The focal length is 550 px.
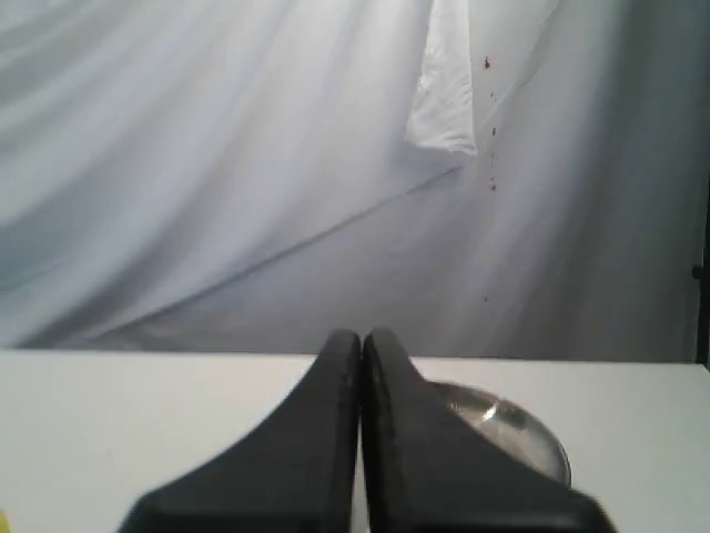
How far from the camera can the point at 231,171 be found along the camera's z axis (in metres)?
1.202

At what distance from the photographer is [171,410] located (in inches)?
24.77

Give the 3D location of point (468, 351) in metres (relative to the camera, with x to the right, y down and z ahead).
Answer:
(0.268, 0.249, 1.279)

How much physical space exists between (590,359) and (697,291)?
27.2 centimetres

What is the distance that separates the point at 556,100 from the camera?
3.803 ft

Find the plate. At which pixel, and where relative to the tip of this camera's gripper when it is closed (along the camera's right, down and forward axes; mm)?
(521, 436), offset (158, 149, 404)

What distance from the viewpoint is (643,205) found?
3.923ft

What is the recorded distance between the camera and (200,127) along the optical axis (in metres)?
1.182

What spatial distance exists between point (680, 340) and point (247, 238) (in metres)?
1.004

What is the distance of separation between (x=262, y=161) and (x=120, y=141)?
309 mm

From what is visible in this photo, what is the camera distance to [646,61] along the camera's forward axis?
1.134 m

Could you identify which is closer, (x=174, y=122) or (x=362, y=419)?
(x=362, y=419)

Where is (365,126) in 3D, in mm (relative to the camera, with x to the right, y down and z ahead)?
(25, -254, 1173)

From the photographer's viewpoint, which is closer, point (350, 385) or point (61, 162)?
point (350, 385)

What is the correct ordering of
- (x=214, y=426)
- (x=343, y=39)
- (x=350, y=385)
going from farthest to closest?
(x=343, y=39) > (x=214, y=426) > (x=350, y=385)

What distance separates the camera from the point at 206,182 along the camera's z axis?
1208mm

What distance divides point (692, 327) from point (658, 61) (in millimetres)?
586

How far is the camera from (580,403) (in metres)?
0.596
